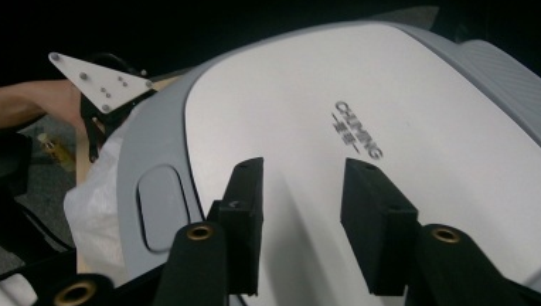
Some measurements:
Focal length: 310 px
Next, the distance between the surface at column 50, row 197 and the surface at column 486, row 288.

141.6 cm.

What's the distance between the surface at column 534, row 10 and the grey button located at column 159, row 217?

159.6 cm.

